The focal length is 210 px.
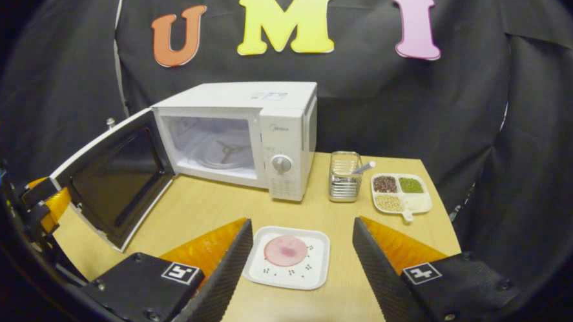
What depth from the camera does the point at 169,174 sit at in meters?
0.57

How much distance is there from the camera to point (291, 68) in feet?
2.25

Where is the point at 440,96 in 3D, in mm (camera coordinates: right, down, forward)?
(558, -251, 567)

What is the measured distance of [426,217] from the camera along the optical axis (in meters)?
0.39

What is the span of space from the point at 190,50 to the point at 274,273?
34.37 inches

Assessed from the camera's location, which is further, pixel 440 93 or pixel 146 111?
pixel 440 93

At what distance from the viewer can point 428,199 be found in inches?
17.07

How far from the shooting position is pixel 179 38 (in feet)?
2.08

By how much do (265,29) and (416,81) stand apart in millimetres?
594

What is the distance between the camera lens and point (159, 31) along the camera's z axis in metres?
0.62

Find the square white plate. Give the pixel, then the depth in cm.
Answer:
[315,272], 32.2 cm

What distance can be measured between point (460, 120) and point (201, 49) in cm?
106.7

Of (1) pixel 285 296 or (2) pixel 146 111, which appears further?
(2) pixel 146 111

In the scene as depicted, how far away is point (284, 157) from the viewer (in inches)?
16.35

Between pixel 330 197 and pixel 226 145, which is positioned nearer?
pixel 330 197

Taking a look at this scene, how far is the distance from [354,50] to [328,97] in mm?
221

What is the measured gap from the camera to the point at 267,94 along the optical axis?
1.613 ft

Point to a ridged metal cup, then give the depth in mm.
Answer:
(344, 179), 504 mm

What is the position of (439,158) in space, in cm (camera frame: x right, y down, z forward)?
(63.1, 0.5, 69.2)
